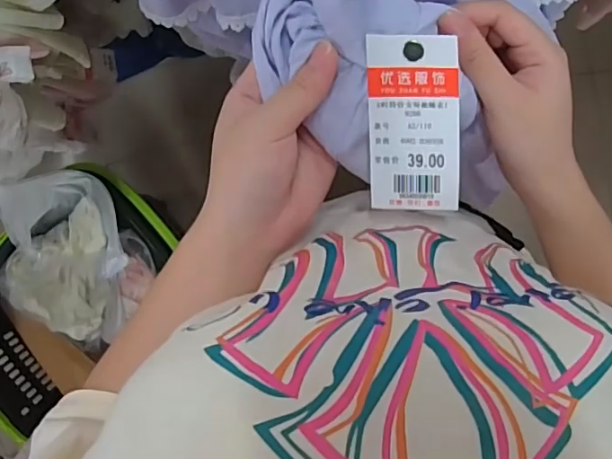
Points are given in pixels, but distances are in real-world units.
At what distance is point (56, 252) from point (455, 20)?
752mm

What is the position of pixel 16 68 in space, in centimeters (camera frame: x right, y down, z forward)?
(-22.0, -13.2, 37.2)

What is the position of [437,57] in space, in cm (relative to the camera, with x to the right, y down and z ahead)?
(6.4, -8.6, 25.9)

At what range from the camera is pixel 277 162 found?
26.1 centimetres

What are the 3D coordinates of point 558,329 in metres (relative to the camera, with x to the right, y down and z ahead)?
(0.101, 0.037, 0.200)

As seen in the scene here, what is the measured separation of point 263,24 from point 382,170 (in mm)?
94

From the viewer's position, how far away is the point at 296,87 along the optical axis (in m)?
0.26

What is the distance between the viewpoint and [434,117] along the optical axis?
26.7 cm

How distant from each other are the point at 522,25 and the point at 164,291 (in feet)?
0.78

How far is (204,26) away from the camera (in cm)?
41.4

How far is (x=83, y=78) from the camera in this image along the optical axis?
2.216 feet

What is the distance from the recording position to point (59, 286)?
819 mm

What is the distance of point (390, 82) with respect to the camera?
0.869 ft

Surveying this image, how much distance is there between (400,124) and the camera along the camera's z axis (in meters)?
0.27

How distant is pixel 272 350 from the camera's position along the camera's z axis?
19.9 cm
